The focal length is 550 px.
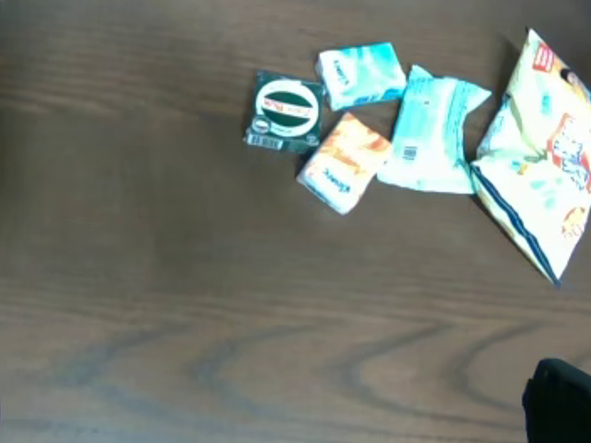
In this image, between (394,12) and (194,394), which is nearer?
(194,394)

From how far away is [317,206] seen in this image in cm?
48.0

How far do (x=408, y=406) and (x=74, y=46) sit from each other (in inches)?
16.65

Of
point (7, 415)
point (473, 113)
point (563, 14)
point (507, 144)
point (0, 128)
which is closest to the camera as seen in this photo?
point (7, 415)

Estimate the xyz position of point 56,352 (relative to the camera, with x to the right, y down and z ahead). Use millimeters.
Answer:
(-180, 99, 402)

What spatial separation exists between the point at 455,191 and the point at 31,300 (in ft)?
1.190

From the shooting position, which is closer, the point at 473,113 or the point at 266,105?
the point at 266,105

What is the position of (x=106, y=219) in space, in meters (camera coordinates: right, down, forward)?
(-0.155, -0.001, 0.439)

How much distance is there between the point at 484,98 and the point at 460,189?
0.291 feet

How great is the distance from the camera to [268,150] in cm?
48.7

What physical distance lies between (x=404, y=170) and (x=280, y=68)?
15.2 centimetres

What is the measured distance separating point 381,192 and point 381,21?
0.188 meters

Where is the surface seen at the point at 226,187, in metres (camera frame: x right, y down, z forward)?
(-0.060, -0.029, 0.469)

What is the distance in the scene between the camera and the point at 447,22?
1.876 feet

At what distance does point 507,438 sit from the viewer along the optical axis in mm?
454

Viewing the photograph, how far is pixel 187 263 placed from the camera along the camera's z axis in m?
0.442

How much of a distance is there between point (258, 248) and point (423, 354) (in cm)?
16.1

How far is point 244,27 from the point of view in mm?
521

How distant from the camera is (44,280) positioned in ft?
1.362

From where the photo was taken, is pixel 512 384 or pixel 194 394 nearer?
pixel 194 394

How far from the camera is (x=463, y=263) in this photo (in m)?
0.493

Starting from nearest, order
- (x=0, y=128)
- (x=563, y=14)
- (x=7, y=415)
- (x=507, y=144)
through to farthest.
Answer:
1. (x=7, y=415)
2. (x=0, y=128)
3. (x=507, y=144)
4. (x=563, y=14)

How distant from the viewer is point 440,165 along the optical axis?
479mm
